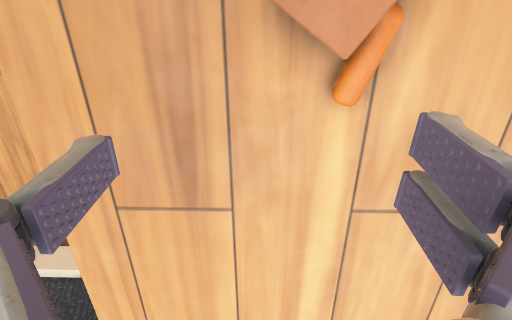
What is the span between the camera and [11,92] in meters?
0.263

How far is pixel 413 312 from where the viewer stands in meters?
0.389

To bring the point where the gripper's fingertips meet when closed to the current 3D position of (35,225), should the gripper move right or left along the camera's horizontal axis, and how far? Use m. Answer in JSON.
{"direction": "left", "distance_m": 0.064}

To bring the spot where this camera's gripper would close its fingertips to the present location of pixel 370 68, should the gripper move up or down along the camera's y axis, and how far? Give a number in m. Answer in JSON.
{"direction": "up", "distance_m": 0.066}

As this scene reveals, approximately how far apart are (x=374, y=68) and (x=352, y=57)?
18 millimetres

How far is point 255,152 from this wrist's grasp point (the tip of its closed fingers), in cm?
15.5

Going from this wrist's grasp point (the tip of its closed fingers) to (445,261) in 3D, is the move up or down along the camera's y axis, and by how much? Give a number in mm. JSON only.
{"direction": "down", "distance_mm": 34}

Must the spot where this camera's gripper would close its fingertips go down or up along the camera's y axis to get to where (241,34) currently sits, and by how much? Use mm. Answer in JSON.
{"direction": "up", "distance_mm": 95}

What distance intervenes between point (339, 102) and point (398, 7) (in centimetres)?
7.3

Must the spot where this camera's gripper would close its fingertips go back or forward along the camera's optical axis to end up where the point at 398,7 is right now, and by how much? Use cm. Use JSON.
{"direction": "forward", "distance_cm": 7.8}

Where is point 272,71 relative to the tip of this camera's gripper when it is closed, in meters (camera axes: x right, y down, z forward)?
(0.012, -0.070, 0.119)

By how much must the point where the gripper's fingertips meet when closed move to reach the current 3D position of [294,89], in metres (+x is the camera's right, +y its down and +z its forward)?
(0.030, -0.057, 0.126)

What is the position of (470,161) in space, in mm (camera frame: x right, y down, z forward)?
(62, 0, 91)

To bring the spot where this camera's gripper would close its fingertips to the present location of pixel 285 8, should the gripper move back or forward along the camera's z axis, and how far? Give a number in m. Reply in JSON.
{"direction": "forward", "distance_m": 0.049}

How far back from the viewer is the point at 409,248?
0.338 metres

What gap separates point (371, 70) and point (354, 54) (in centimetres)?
1.7

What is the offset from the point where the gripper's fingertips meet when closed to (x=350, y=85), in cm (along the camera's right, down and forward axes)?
(6.9, -5.5, 10.1)

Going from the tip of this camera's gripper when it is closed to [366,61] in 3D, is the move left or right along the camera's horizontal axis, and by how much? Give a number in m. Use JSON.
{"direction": "right", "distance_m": 0.077}

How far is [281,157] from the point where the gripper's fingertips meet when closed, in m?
0.158

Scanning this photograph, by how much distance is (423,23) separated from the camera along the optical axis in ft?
0.756
